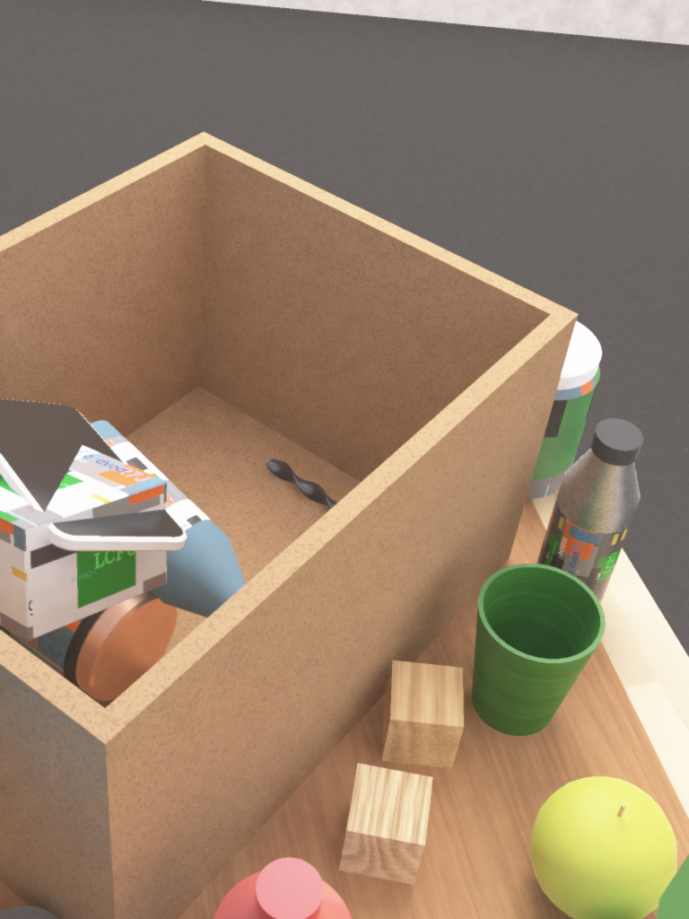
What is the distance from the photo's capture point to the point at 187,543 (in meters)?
0.72

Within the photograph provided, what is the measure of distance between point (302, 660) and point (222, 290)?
36.6 centimetres

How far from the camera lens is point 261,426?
3.194ft

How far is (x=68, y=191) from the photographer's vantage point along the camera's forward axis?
2657 mm

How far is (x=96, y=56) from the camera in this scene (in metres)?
3.12

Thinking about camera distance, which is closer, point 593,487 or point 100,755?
point 100,755

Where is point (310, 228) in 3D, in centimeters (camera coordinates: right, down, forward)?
(-2.3, -15.5, 83.3)

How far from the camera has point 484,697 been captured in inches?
30.64

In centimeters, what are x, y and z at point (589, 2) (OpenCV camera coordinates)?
(67.8, -126.4, 343.8)

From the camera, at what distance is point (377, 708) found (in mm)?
794

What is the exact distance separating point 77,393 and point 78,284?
9.0 centimetres

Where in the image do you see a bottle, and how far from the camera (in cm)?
[596, 507], 78.6 cm

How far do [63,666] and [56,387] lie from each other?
208 mm

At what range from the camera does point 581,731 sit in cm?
79.7

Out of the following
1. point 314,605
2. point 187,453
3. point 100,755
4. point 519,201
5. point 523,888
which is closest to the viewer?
point 100,755

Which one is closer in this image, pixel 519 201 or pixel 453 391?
pixel 453 391

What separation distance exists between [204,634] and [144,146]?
2.44m

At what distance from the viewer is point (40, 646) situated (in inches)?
29.08
